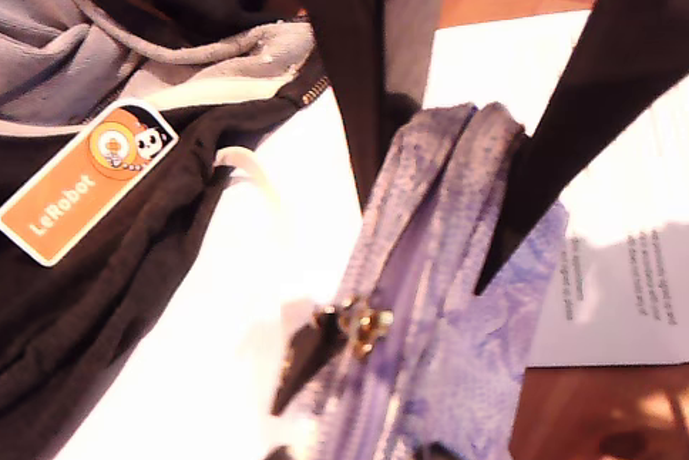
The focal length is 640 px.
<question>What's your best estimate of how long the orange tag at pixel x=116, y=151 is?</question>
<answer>10.1 cm</answer>
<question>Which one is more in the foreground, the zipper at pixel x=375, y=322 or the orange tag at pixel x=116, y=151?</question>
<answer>the zipper</answer>
